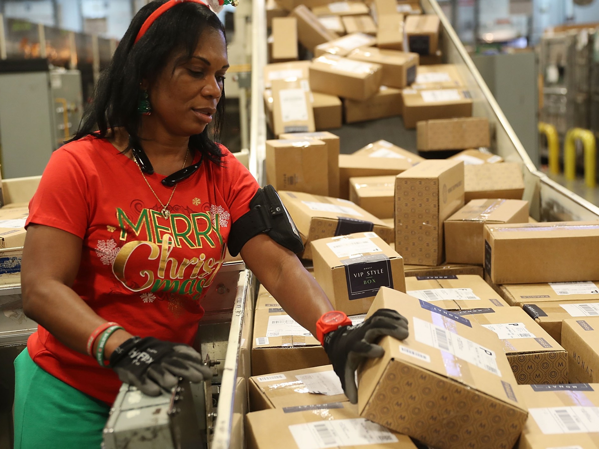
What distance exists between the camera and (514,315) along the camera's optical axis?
2108mm

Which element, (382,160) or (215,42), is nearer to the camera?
(215,42)

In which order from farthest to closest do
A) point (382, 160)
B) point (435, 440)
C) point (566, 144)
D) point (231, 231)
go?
point (566, 144) → point (382, 160) → point (231, 231) → point (435, 440)

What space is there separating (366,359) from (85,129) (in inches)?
35.1

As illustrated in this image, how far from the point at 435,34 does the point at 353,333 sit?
4.34 metres

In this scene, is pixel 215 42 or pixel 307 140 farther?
pixel 307 140

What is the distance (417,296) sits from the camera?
2.34 metres

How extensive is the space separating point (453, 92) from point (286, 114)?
52.3 inches

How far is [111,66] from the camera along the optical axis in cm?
154

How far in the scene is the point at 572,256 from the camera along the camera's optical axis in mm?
2391

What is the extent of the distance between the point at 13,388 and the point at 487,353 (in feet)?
5.28

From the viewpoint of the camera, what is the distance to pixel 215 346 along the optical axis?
2041 millimetres

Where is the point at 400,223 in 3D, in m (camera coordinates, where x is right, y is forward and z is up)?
(0.43, 2.67, 0.00)

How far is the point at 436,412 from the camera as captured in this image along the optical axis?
1312 millimetres

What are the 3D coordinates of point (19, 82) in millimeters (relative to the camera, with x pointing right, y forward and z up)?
(-2260, 4982, 1148)

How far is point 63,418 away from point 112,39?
995 cm

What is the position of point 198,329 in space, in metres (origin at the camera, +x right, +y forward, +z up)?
(-0.31, 1.91, -0.32)

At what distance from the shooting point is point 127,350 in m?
1.22

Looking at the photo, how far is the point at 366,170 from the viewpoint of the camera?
3479 mm

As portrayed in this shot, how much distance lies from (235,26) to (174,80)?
14.1 feet

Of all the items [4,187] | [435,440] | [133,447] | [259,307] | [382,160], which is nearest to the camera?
[133,447]

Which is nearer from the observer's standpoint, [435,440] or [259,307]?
[435,440]

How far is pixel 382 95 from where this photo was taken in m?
4.50
